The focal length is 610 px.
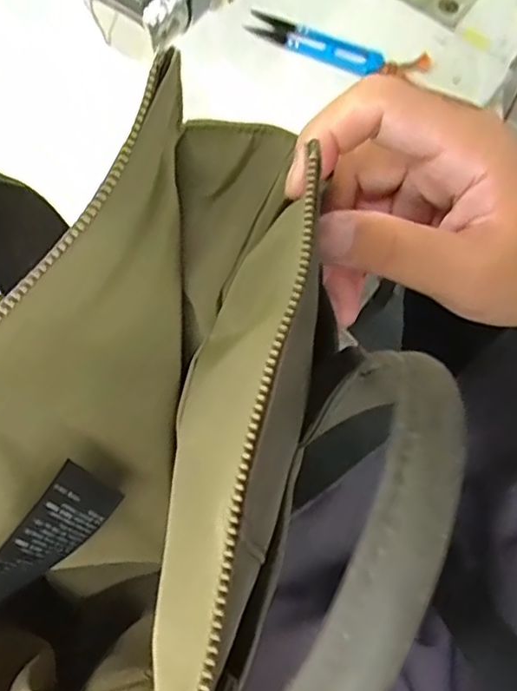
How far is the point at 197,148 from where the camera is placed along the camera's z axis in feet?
0.74

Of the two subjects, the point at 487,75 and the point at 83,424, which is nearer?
the point at 83,424

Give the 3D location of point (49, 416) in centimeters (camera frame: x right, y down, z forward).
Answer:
(-8.1, 2.8, 23.5)

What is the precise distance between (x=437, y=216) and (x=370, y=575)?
0.20m

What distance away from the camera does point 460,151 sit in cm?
22.7

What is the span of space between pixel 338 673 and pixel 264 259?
16.0cm

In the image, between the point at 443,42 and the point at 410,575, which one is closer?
the point at 410,575

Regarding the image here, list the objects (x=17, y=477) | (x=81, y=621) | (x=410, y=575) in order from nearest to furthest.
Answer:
1. (x=410, y=575)
2. (x=17, y=477)
3. (x=81, y=621)

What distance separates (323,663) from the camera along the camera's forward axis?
0.328 ft

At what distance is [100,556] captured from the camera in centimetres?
25.0

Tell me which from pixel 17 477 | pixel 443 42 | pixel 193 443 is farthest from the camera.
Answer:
pixel 443 42

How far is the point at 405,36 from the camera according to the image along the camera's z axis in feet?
1.50

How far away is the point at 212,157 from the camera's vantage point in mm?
232

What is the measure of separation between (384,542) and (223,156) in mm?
170

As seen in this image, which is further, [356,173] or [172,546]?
[356,173]

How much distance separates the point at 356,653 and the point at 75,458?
0.564ft

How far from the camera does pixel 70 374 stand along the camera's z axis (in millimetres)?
237

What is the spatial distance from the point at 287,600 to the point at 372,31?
1.374 feet

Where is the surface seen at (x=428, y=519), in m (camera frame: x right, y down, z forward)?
(0.029, 0.030, 0.105)

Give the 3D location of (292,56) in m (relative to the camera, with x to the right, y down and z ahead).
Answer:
(0.024, -0.203, 0.447)

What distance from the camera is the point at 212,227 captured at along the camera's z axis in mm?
260

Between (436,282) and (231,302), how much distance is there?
0.257ft

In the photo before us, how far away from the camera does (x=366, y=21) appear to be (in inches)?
18.60
